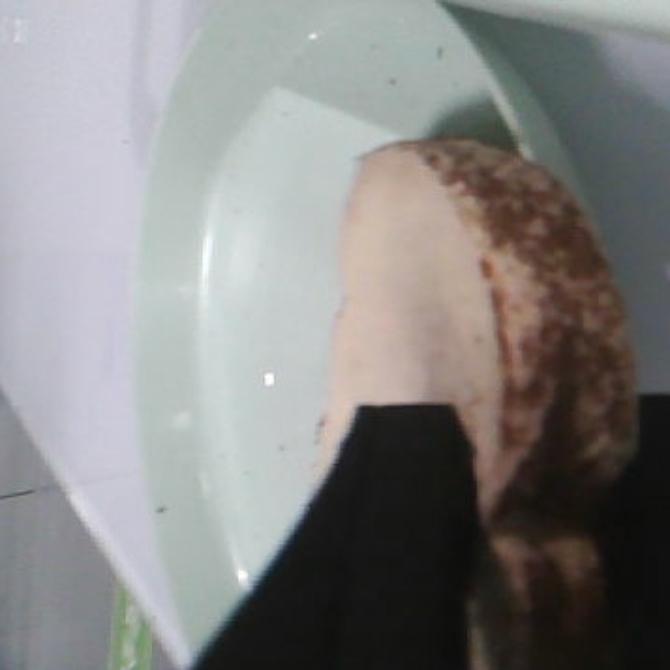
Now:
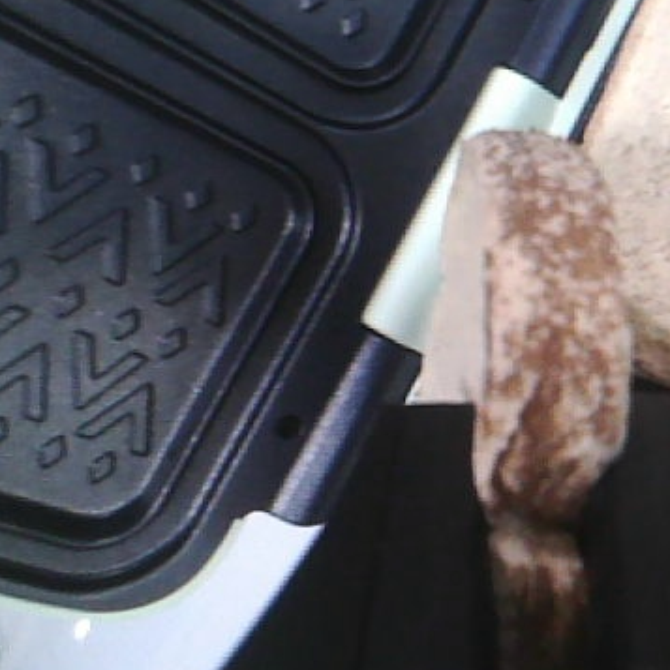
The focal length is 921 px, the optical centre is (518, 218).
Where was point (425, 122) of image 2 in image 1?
out of view
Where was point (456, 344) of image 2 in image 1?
moved
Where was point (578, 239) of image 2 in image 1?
moved
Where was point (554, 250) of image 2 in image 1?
moved
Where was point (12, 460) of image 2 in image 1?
out of view
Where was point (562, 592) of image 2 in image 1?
moved
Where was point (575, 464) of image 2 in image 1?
moved
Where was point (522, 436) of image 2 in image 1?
moved
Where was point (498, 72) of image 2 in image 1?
out of view
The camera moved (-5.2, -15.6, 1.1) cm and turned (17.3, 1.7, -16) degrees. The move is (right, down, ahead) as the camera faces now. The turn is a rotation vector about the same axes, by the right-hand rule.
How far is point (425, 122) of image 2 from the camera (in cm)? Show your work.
Same point in image 1: out of view, so can't triangulate
Depth by eye: about 23.7 cm
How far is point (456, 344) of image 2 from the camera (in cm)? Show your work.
Same point in image 1: it moved, so can't triangulate
Depth by eye: about 13.3 cm
